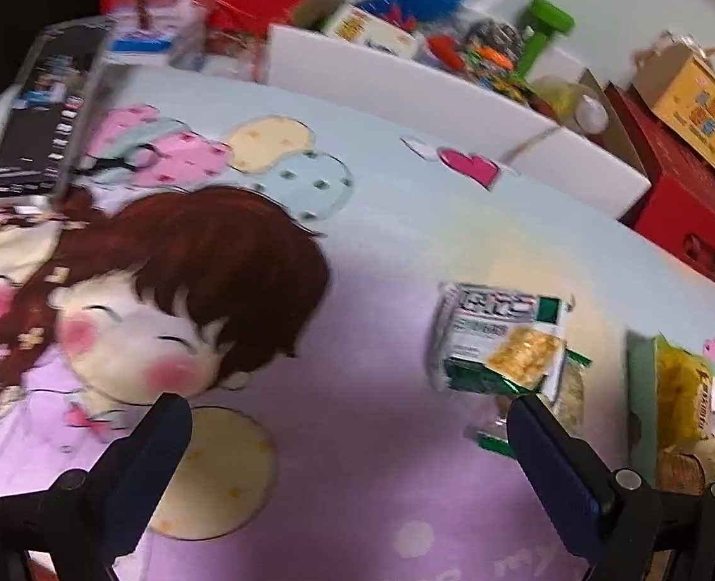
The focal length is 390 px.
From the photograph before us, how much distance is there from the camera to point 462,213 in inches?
10.19

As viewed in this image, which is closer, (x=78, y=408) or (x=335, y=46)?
(x=78, y=408)

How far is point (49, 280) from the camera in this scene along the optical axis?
0.162 meters

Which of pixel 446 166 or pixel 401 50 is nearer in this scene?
pixel 446 166

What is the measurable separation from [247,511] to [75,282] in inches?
5.70

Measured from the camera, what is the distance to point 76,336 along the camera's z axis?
0.154 meters

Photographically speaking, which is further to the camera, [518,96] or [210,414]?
[518,96]

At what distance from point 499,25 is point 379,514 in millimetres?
585

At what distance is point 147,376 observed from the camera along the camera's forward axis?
0.512 feet

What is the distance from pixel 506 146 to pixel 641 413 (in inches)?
10.10

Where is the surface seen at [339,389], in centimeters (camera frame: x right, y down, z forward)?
(-0.8, 4.7, 17.9)

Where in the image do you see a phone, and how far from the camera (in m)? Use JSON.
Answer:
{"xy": [44, 119], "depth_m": 0.184}

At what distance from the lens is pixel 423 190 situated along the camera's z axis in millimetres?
261

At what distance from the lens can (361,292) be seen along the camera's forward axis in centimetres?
20.9

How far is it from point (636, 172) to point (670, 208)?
10.8 cm

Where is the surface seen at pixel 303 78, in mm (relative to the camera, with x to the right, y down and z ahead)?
(-48, -195, 318)

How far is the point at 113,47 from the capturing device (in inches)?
11.52

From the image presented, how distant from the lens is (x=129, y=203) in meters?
0.202
